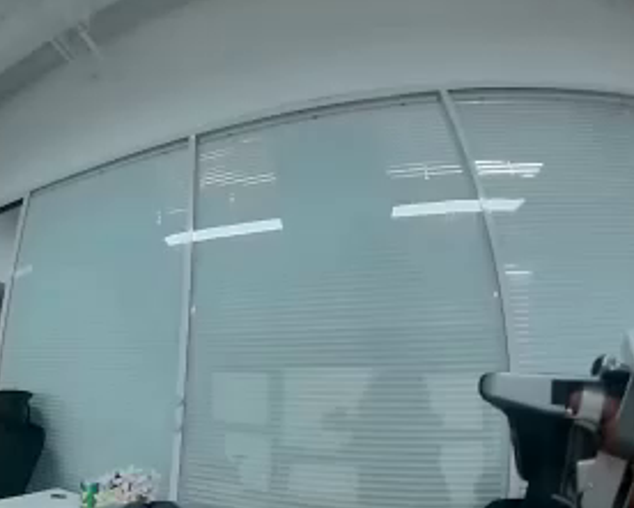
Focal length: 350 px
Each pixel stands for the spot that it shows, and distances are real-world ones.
### Based on this photo, what's the distance between pixel column 246, row 54 and pixel column 327, row 224? Roughly is fine.
Roughly 4 ft.

### How do pixel column 306, row 77 and pixel column 320, row 251 compare, which is closer to the camera?
Pixel column 320, row 251.

### How do pixel column 200, row 182 and pixel column 246, row 54 compare, which is closer to the camera?
Pixel column 200, row 182.

### dist pixel column 200, row 182 to pixel column 320, row 251? Roughly is fine.
Roughly 2 ft.

### How far away does pixel column 26, row 251 sit from the point where this was shot? Roughly is fine.
Roughly 5 ft.

### Would you say pixel column 327, row 224 or pixel column 118, row 164 is farther from the camera?
Pixel column 118, row 164.

